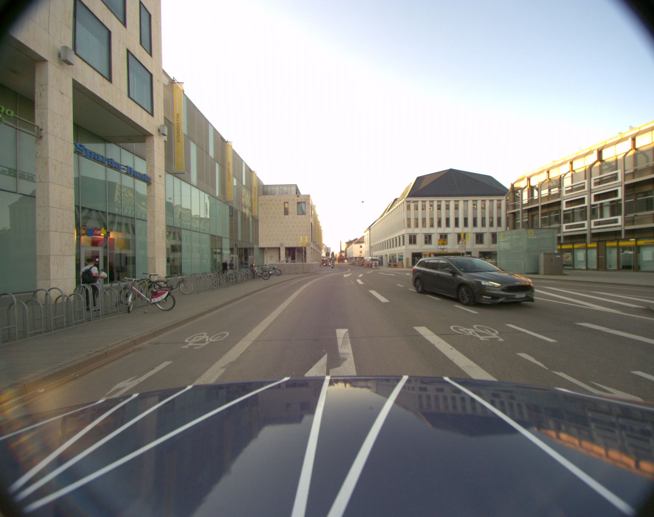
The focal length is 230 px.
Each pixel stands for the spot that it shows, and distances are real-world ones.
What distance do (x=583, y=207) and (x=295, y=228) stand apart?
128 ft

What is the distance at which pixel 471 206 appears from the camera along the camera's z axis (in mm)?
43123

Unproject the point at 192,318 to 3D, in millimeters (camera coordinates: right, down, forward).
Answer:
(-3828, 1629, 6479)

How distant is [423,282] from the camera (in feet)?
29.1

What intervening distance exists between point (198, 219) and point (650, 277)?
127ft

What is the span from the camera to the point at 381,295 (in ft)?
32.7

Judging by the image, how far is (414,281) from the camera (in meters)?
9.57

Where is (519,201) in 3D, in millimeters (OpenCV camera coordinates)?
(26009, -8039, 31251)

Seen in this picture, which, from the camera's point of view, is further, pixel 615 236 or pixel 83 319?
pixel 615 236

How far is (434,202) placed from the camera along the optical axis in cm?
4344

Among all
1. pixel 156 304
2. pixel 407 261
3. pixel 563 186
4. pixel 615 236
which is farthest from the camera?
pixel 407 261

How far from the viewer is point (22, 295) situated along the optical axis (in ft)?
33.6

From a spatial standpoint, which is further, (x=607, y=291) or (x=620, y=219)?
(x=620, y=219)

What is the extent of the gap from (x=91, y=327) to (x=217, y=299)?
4.09m

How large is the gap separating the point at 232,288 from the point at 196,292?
221 cm

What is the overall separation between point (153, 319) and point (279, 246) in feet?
123

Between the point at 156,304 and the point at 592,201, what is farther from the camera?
the point at 592,201

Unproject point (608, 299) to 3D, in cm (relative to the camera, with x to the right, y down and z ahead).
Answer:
(1004, 137, 822)

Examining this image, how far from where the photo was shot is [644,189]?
20.0 m

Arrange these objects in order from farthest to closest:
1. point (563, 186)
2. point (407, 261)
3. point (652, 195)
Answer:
point (407, 261), point (563, 186), point (652, 195)

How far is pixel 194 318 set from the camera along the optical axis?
6507mm

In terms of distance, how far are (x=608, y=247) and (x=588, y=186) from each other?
21.1 feet

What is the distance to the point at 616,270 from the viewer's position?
22048 mm
